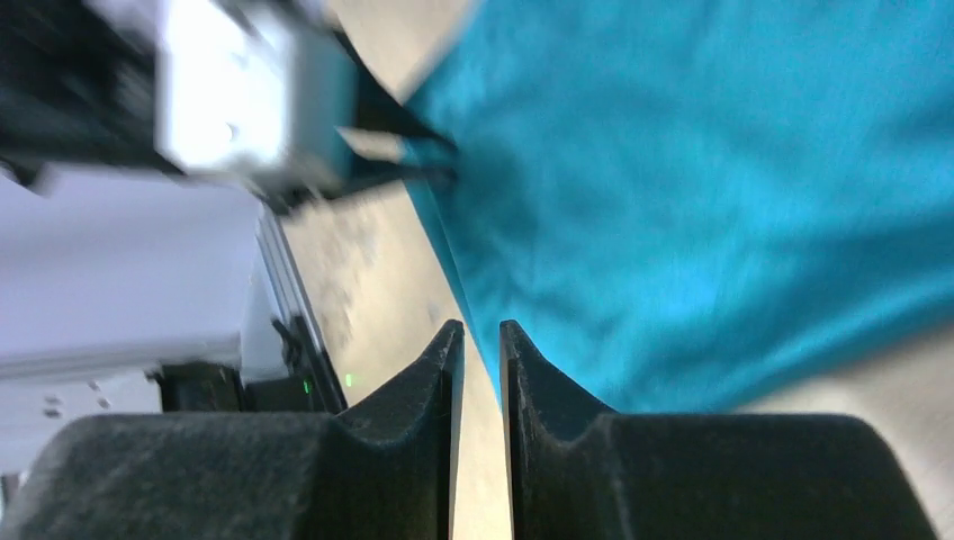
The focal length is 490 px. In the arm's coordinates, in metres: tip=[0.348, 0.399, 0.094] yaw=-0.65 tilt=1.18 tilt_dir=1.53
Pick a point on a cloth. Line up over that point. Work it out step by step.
Cloth: pixel (693, 214)
Going straight down, the gripper lands at: (641, 312)
Offset right in the picture ≈ 0.022 m
Offset up in the picture ≈ 0.038 m
Picture right, in the arm's axes = (cos(yaw), sin(yaw)) = (cos(-0.65), sin(-0.65)) = (0.796, -0.605)
Picture up, in the arm's axes = (-sin(yaw), cos(yaw)) = (0.605, 0.796)
Move = offset right · picture right + offset up · picture up = 0.022 · (0.796, -0.605) + 0.038 · (0.605, 0.796) = (0.041, 0.017) m
New position = tip + move = (0.348, 0.399) + (0.041, 0.017) = (0.389, 0.416) m
Length of the move = √(0.041² + 0.017²) = 0.044 m
Lined up to begin with (within 0.02 m)? 0.044 ≥ 0.02, so no
